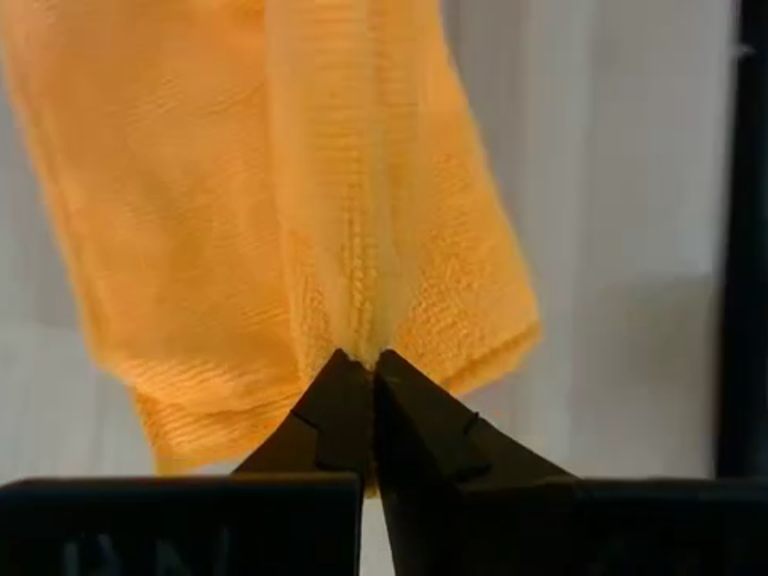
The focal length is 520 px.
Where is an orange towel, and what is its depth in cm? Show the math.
Pixel: (248, 127)
Edge pixels: (63, 247), (470, 118)
Span in the image = sqrt((470 - 63)**2 + (247 - 118)**2) = 427 px
Actual span ~ 12.3 cm
Depth = focal length * actual span / span in the image = 520 * 12.3 / 427 = 15.0 cm
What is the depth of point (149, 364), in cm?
14.4
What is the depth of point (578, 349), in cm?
16.1
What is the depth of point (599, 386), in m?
0.161
